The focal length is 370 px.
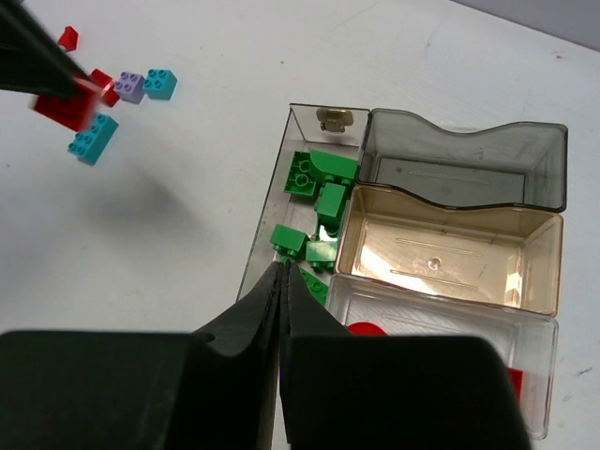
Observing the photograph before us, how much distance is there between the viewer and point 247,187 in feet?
1.359

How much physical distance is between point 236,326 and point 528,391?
0.277m

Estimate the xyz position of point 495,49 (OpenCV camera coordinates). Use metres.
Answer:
(0.215, -0.200, 0.400)

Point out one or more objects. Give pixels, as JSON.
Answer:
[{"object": "clear tray", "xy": [450, 201]}]

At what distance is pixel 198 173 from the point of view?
43.5cm

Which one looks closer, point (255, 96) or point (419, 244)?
point (419, 244)

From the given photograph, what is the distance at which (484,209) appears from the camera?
29.3 centimetres

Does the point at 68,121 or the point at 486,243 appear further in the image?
the point at 486,243

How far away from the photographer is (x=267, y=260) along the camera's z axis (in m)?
0.359

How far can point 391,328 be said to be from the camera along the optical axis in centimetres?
33.4

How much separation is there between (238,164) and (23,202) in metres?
0.304

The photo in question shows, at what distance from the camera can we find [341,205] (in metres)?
0.340

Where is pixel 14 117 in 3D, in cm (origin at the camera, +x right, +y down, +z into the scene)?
(-42.4, -16.8, 53.9)

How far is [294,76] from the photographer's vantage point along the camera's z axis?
44.8 centimetres

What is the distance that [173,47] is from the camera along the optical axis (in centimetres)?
51.0

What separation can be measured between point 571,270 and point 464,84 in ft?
0.709

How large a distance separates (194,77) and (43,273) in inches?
12.19

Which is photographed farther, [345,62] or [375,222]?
[345,62]
